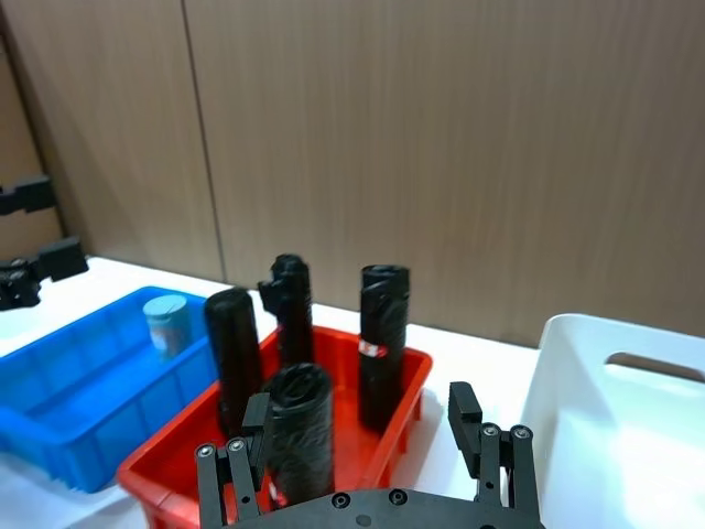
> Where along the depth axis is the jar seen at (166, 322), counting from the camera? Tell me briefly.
49.8 cm, roughly.
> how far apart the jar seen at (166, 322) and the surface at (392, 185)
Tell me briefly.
It's about 32.0 cm.
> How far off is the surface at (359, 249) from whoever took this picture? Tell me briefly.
About 61.5 cm from the camera.
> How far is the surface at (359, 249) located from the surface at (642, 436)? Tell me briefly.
38.4 cm
